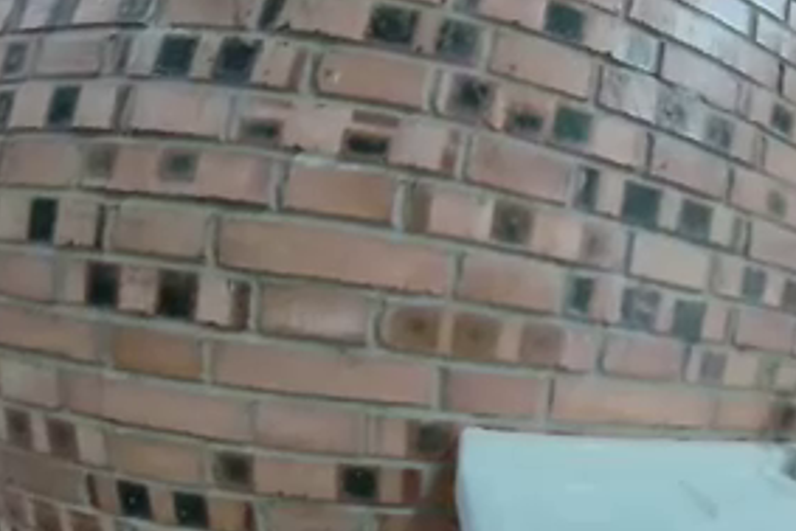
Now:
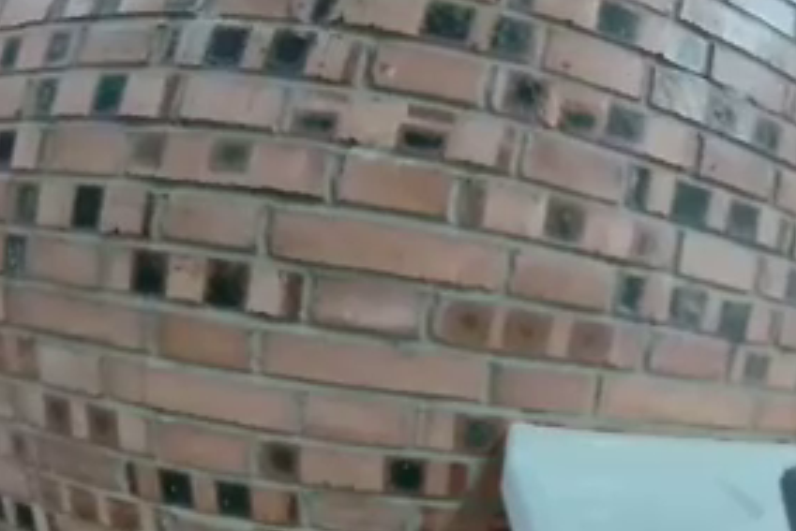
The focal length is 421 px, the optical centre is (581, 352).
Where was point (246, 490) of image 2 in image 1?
[202, 500]
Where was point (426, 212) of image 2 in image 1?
[371, 217]
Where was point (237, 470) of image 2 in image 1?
[193, 481]
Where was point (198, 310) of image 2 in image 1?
[150, 321]
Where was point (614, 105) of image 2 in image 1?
[561, 105]
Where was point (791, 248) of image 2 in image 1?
[746, 246]
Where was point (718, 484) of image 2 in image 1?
[676, 485]
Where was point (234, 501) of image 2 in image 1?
[192, 512]
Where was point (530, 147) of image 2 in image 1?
[475, 150]
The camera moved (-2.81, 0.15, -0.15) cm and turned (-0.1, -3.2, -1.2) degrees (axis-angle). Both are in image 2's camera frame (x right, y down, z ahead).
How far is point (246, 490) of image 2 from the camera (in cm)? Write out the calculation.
In image 1: (202, 500)
Lens distortion: too large to triangulate
Estimated depth ≈ 38.7 cm
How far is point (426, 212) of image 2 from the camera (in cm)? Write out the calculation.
In image 1: (371, 217)
Lens distortion: too large to triangulate
Estimated depth ≈ 39.0 cm
